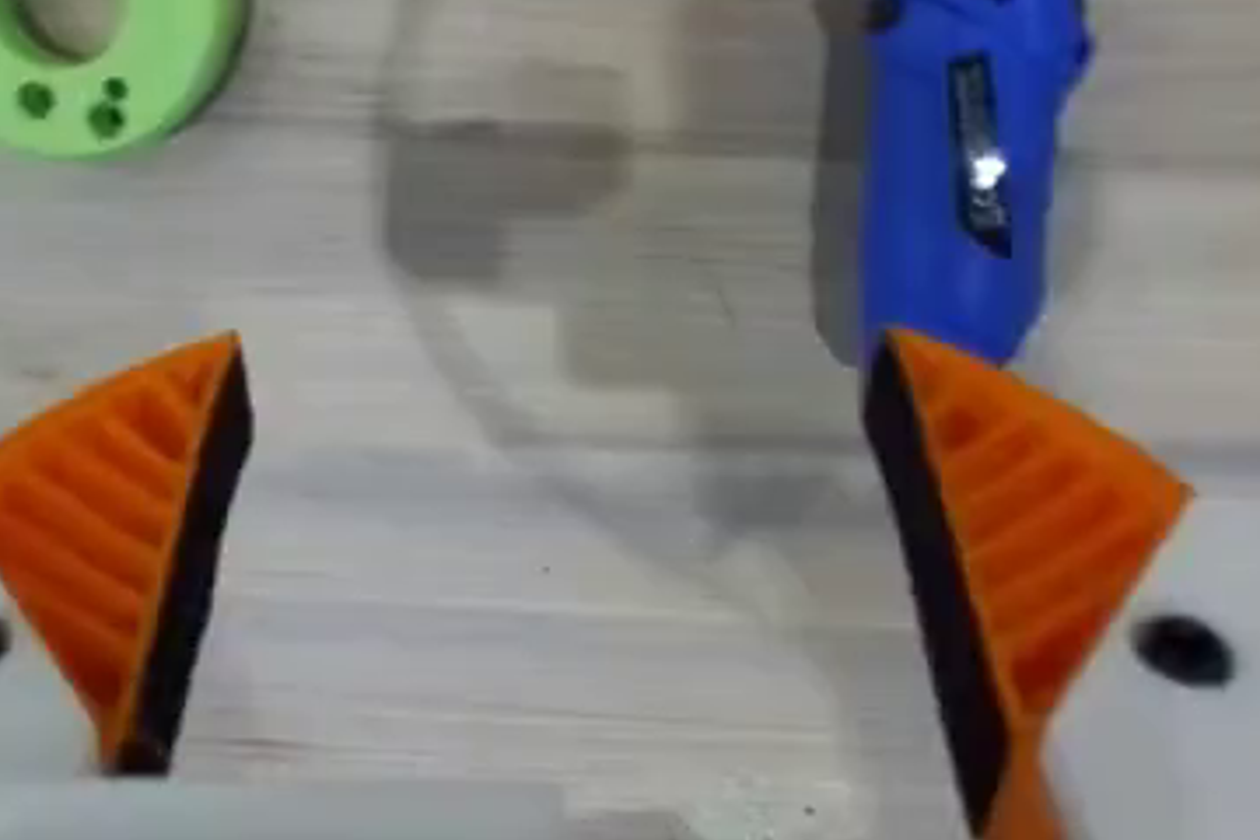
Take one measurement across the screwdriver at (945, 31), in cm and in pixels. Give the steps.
Physical size ~ 5.3 cm
Endpoints: (866, 25), (1089, 42)
Size in pixels = sqrt((1089 - 866)**2 + (42 - 25)**2) = 224 px
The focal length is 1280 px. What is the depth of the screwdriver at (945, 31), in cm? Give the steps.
Depth = focal length * physical size / size in pixels = 1280 * 5.3 / 224 = 30.3 cm
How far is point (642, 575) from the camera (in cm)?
39.4
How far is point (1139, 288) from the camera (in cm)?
36.2
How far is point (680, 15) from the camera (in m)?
0.35
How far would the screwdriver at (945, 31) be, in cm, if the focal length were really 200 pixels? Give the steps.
Depth = focal length * physical size / size in pixels = 200 * 5.3 / 224 = 4.7 cm
